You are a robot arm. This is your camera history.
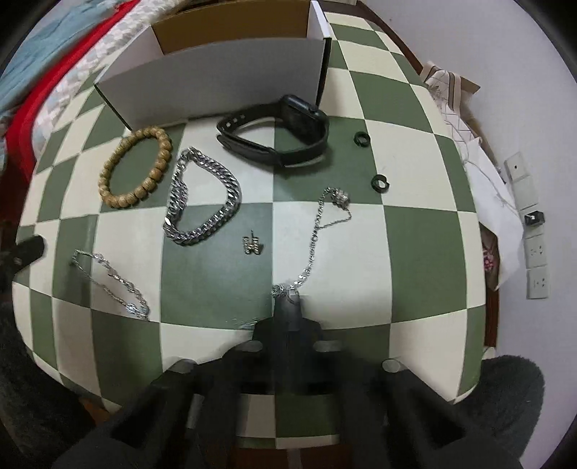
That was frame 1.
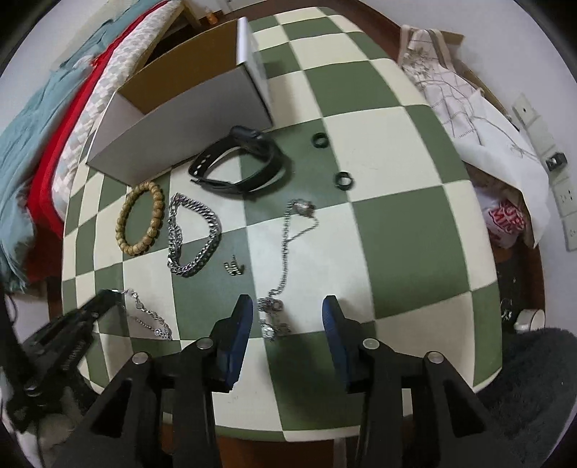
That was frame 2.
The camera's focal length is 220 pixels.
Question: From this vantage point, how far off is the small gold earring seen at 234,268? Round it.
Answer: around 0.16 m

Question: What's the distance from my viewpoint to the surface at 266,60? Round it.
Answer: around 0.20 m

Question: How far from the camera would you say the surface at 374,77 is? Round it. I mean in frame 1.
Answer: around 0.18 m

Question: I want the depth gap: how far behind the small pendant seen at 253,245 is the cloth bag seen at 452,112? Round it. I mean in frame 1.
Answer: around 0.36 m

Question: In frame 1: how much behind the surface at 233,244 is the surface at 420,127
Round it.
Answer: around 0.03 m

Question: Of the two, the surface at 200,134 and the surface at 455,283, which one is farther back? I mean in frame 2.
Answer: the surface at 200,134

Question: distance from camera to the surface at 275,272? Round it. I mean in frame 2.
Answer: around 0.15 m

